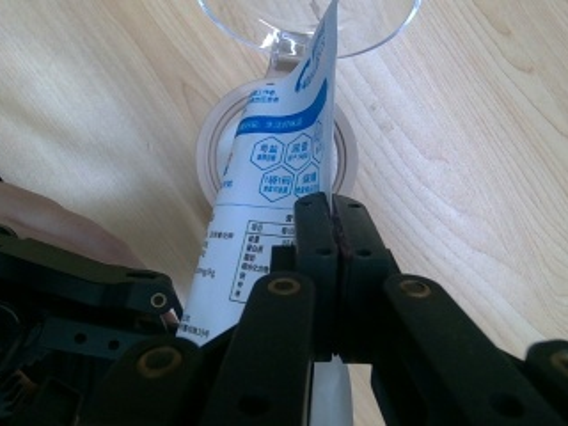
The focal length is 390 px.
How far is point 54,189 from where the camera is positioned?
26.9 cm

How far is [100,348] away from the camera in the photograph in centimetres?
12.4

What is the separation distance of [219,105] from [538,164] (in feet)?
0.827

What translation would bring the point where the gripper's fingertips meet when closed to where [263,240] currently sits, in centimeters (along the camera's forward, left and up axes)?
(2.1, 1.9, -0.3)

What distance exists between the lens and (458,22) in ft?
0.923

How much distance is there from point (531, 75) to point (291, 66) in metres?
0.221

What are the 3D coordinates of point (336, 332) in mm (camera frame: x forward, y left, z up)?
(85, -12, -27)

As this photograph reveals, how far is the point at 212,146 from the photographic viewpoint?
0.185 meters

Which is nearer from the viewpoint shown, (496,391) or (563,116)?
(496,391)

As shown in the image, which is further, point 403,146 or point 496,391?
point 403,146

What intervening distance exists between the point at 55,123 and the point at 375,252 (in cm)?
26.4

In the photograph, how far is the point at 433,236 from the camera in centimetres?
28.8

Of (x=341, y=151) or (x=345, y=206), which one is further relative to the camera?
(x=341, y=151)

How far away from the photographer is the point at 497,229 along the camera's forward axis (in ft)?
0.957

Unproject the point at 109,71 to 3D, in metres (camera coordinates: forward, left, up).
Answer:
(0.267, 0.120, 0.097)

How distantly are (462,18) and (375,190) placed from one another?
0.472 ft

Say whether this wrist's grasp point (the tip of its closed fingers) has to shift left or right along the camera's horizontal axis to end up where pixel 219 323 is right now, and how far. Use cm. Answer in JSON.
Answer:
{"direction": "left", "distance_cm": 3.4}

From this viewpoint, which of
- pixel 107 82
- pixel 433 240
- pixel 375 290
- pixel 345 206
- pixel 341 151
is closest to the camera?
pixel 375 290

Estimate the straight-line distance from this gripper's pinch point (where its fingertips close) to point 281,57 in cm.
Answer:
9.9

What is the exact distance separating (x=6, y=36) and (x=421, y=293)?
315mm

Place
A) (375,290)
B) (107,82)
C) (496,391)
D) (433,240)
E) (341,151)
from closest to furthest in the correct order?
(496,391), (375,290), (341,151), (107,82), (433,240)

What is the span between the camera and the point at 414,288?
2.91 inches

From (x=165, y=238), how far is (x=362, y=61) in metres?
0.191

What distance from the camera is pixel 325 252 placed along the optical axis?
0.084 metres

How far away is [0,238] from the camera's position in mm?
124

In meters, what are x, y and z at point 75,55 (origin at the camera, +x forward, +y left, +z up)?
(0.265, 0.142, 0.107)

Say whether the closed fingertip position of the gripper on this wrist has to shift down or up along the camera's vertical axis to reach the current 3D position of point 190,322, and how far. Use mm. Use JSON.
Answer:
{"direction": "down", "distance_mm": 33}
